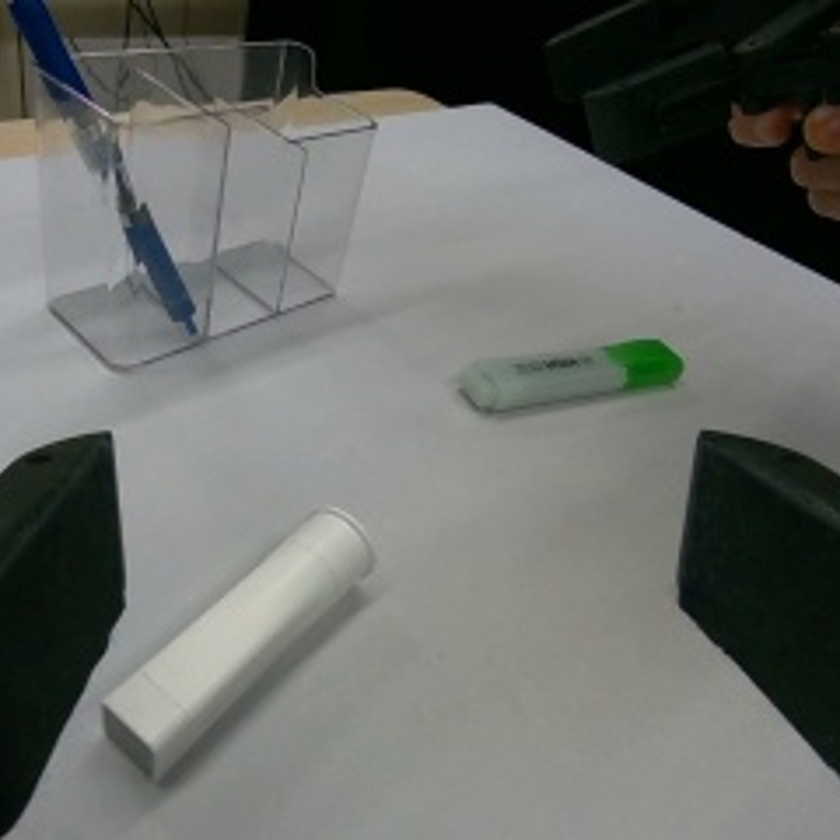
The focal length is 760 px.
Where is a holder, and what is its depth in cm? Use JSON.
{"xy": [204, 159], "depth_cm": 26.5}
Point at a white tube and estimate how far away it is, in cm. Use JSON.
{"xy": [169, 701], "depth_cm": 18.5}
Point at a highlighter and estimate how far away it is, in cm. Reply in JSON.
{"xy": [509, 383], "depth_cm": 32.7}
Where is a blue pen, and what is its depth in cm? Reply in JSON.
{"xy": [166, 285], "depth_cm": 29.2}
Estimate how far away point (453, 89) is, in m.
1.32
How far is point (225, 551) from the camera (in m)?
0.25
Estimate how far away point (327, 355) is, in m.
0.34
